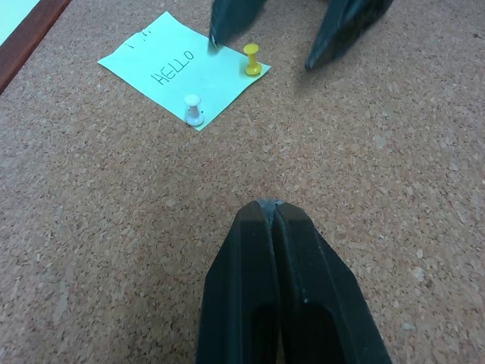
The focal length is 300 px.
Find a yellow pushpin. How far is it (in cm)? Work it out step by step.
Location: (253, 70)
Edges: (251, 43), (253, 75)
Span in pixels = sqrt((253 - 251)**2 + (75 - 43)**2) = 32 px
True span ~ 1.5 cm
Depth = focal length * true span / span in pixels = 300 * 1.5 / 32 = 14.1 cm
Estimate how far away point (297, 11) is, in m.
0.178
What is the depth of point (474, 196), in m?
0.109
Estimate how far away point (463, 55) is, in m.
0.151
